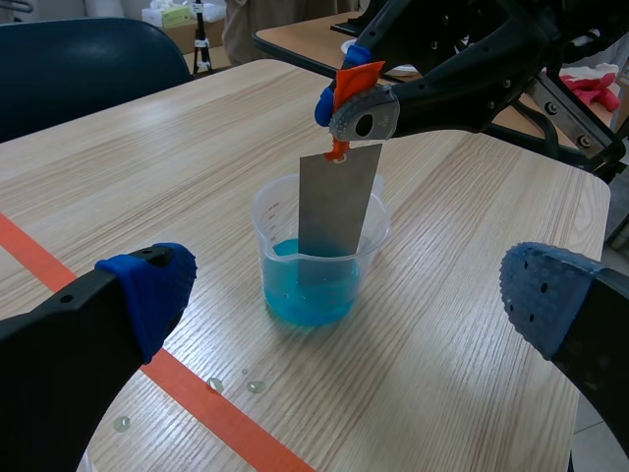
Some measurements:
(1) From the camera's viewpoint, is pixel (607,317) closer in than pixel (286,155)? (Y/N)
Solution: Y
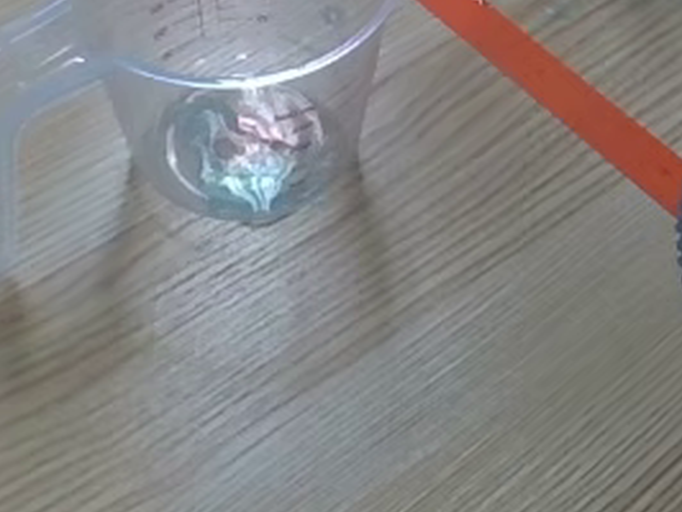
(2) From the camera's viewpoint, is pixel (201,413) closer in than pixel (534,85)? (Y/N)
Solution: Y
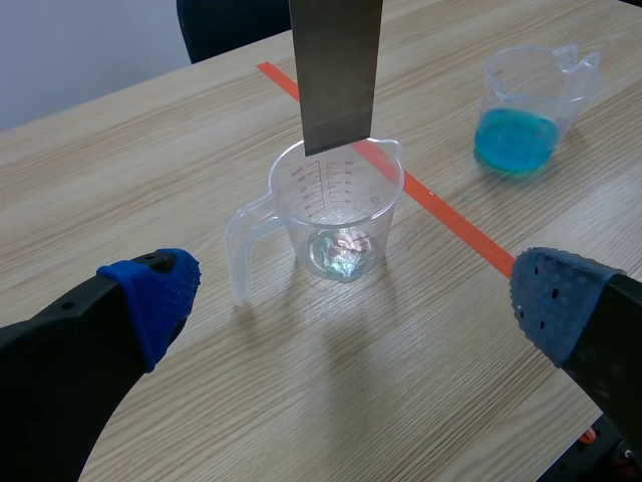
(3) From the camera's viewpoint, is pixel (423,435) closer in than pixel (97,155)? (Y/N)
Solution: Y
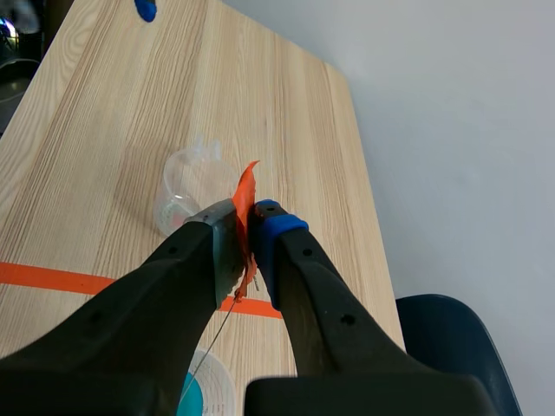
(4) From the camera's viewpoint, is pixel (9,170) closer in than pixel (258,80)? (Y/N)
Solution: Y
